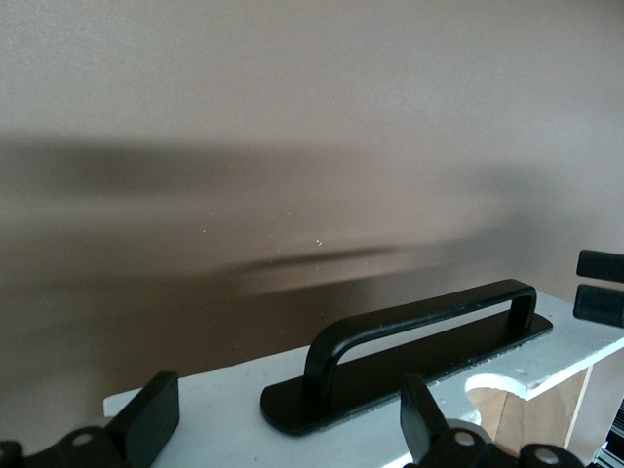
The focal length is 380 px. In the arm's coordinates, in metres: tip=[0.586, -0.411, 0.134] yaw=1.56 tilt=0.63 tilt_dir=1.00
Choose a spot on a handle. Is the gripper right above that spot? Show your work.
Handle: at (345, 333)
Spot straight below the gripper: (199, 262)
Offset right in the image ~ 0.028 m
Offset up in the image ~ 0.013 m, ignoring height (the point only appears below the landing spot because of the viewpoint)
Image right, in the arm's axes = (cos(yaw), sin(yaw)) = (cos(1.56), sin(1.56)) = (0.011, 1.000)
Image up, in the arm's axes = (-sin(yaw), cos(yaw)) = (-1.000, 0.011)
Move = offset right * image right + offset up * image up = 0.028 * (0.011, 1.000) + 0.013 * (-1.000, 0.011) = (-0.013, 0.028) m
Target = tip + move = (0.586, -0.411) + (-0.013, 0.028) = (0.573, -0.383) m
Distance to move = sqrt((-0.013)**2 + 0.028**2) = 0.031 m
Lined up (within 0.02 m)? 0.031 >= 0.02, so no
